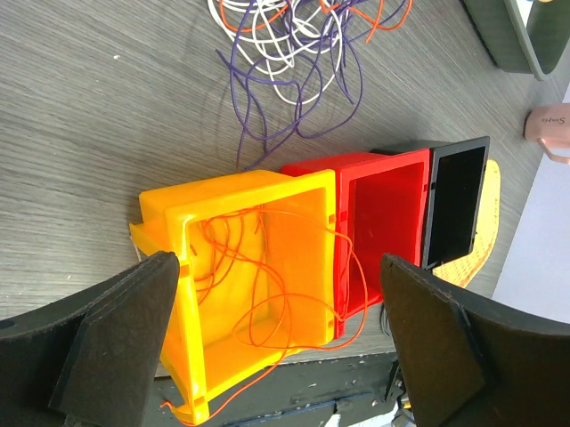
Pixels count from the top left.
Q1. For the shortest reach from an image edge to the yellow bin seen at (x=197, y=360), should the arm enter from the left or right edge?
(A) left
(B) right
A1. (A) left

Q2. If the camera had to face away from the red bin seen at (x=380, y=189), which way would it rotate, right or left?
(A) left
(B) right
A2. (A) left

